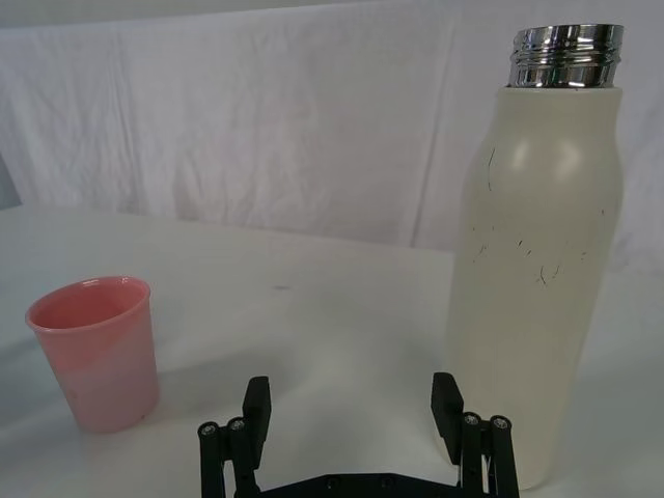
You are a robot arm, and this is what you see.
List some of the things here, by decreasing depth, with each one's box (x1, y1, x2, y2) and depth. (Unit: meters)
white curtain: [0, 0, 664, 273]; 0.576 m
pink plastic cup: [26, 276, 159, 433]; 0.227 m
cream metal bottle: [444, 25, 622, 489]; 0.161 m

